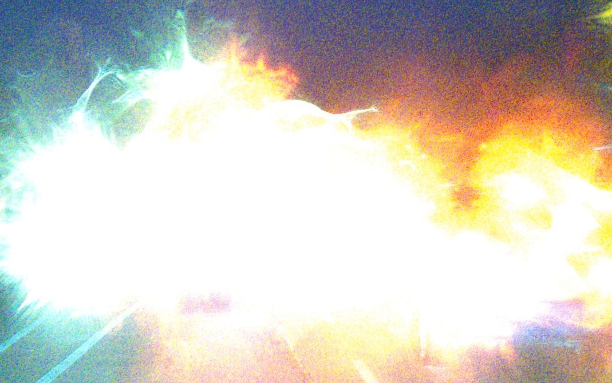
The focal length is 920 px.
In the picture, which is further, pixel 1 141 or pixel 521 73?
pixel 1 141

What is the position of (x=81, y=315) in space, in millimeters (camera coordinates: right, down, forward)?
(-3099, 1627, 12601)

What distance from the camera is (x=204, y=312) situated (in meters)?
14.2

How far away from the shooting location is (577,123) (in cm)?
824

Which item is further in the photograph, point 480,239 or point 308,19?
point 308,19

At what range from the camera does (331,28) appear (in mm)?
61342

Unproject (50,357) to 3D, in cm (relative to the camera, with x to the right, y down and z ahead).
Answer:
(-253, 157, 905)

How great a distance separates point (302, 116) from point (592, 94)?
54.0 metres

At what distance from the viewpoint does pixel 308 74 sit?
61671mm

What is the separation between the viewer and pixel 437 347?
8.87 metres

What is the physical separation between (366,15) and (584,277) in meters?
54.3

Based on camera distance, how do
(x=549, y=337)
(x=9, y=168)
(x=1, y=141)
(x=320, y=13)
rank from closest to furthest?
(x=549, y=337)
(x=9, y=168)
(x=1, y=141)
(x=320, y=13)

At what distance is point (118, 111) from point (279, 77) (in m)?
35.5

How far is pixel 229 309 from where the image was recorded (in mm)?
14272

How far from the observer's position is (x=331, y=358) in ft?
30.6

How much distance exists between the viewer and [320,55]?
202ft

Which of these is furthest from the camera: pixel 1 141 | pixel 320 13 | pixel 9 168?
pixel 320 13

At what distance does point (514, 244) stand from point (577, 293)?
2.19ft

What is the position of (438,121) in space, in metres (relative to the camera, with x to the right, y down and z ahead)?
(8.58, -4.33, 60.50)

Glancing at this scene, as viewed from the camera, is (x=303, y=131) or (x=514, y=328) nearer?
(x=514, y=328)

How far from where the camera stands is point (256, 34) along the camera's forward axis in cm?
6130

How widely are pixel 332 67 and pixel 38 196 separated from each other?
2107cm

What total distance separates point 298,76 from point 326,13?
4311 mm
